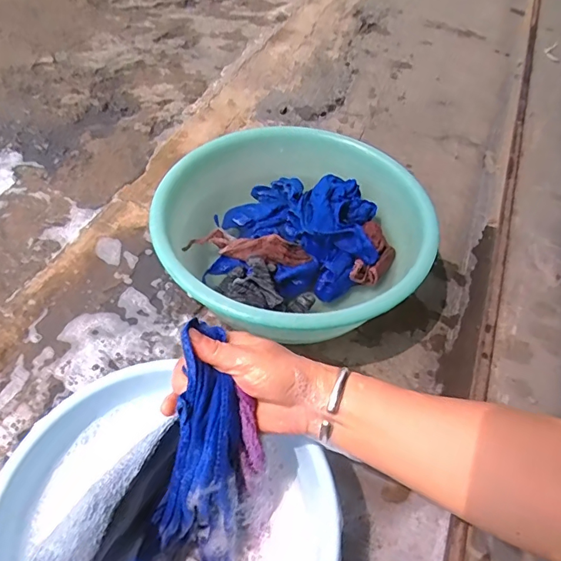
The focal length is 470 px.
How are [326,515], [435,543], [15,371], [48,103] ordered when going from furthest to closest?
[48,103]
[15,371]
[435,543]
[326,515]

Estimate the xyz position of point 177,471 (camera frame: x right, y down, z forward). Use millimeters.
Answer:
(-80, 148, 362)

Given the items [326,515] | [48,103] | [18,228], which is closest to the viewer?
[326,515]

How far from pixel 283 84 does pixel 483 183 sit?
47.3 cm

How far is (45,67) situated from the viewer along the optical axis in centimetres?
105.0

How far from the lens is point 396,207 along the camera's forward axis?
0.66m

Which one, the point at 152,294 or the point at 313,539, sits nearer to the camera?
the point at 313,539

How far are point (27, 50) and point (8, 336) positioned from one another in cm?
84.4

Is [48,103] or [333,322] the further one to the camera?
[48,103]

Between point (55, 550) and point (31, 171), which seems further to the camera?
point (31, 171)

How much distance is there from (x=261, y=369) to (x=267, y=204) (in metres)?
0.38

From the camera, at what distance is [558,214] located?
80.9 cm

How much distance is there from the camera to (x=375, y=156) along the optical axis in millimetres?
670

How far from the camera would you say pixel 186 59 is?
1.08 meters

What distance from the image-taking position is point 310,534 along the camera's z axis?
40.6 centimetres

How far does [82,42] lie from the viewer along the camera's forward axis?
112.2 centimetres

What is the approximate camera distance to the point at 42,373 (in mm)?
566

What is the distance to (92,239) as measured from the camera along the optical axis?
27.57 inches

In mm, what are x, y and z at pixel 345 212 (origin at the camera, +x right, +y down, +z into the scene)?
(92, -96, 663)

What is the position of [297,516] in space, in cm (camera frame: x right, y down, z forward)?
(1.6, 21.6, 42.9)

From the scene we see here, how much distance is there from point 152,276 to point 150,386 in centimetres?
24.0

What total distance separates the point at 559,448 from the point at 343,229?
0.39 m

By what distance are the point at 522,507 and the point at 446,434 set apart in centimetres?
6.0
